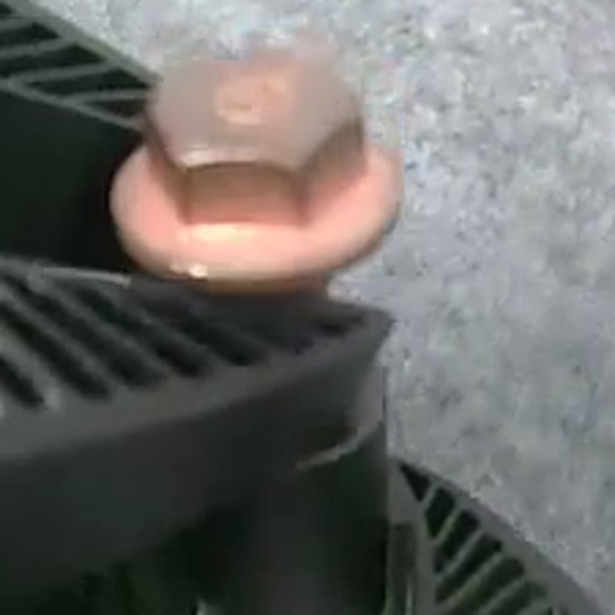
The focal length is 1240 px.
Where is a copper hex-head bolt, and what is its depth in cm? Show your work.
Location: (258, 189)
Edge pixels: (121, 170), (400, 170)
Size in the image = 400 - 121 = 279 px
Actual size ~ 2.5 cm
Distance = focal length * actual size / size in the image = 1240 * 2.5 / 279 = 11.1 cm
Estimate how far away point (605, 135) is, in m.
0.262
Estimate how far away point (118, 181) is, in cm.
11.2
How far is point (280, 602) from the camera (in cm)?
11.9
